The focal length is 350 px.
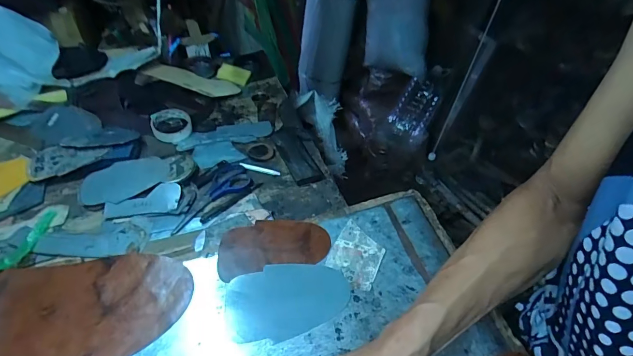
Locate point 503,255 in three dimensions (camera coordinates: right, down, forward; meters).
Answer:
(0.182, 0.075, 0.345)

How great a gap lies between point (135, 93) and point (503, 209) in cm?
79.5

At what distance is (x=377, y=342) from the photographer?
34.8cm

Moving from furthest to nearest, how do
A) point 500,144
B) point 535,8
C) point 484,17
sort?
point 500,144, point 484,17, point 535,8

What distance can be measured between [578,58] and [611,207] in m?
1.31

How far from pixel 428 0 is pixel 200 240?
5.658ft

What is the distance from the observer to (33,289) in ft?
1.62

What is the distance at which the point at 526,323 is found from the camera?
499 mm

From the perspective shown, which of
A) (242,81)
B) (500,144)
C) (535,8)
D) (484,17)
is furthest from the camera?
(500,144)

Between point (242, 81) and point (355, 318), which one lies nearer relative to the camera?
point (355, 318)

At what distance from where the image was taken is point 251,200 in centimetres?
63.4

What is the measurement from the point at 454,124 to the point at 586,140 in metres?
1.53

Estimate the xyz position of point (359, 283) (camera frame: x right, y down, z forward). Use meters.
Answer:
(0.058, 0.144, 0.485)

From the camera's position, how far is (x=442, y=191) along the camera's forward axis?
1.77 metres

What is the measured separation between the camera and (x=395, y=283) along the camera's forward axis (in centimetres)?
48.1

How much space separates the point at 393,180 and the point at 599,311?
1.51 meters

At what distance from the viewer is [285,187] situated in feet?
2.17

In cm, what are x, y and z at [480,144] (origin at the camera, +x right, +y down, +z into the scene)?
(81.1, -16.4, 175.8)

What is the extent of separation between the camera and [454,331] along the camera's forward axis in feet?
1.11

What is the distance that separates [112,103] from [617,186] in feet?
2.99

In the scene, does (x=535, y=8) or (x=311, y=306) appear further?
(x=535, y=8)

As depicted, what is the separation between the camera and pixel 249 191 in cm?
64.8
